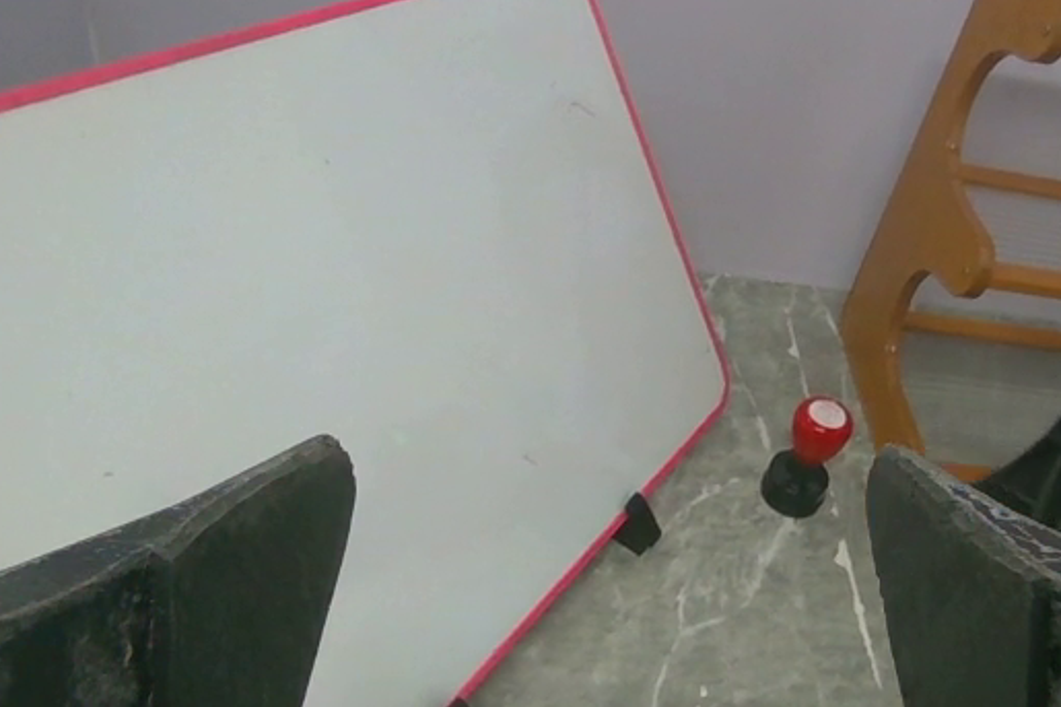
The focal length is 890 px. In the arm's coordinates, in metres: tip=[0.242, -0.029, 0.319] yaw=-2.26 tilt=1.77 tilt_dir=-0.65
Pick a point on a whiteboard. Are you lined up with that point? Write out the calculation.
Whiteboard: pixel (301, 229)
Spot straight below the gripper: below the image
Offset right in the image ≈ -0.114 m
Offset up in the image ≈ 0.207 m
Image right, in the arm's axes = (cos(yaw), sin(yaw)) = (cos(-2.26), sin(-2.26)) = (-0.636, -0.772)
Image up, in the arm's axes = (-sin(yaw), cos(yaw)) = (0.772, -0.636)
Move = offset right * image right + offset up * image up = -0.114 * (-0.636, -0.772) + 0.207 * (0.772, -0.636) = (0.232, -0.044) m
Target = tip + move = (0.242, -0.029) + (0.232, -0.044) = (0.474, -0.073) m
Length of the move = sqrt(0.232^2 + (-0.044)^2) = 0.236 m
Lined up (within 0.02 m)? 0.236 >= 0.02, so no
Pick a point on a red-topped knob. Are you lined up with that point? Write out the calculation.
Red-topped knob: pixel (823, 419)
Spot straight below the gripper: below the image
Offset right in the image ≈ 0.164 m
Offset up in the image ≈ 0.282 m
Image right, in the arm's axes = (cos(yaw), sin(yaw)) = (cos(-2.26), sin(-2.26)) = (-0.636, -0.772)
Image up, in the arm's axes = (-sin(yaw), cos(yaw)) = (0.772, -0.636)
Move = offset right * image right + offset up * image up = 0.164 * (-0.636, -0.772) + 0.282 * (0.772, -0.636) = (0.113, -0.306) m
Target = tip + move = (0.242, -0.029) + (0.113, -0.306) = (0.355, -0.335) m
Length of the move = sqrt(0.113^2 + (-0.306)^2) = 0.326 m
Lined up (within 0.02 m)? 0.326 >= 0.02, so no
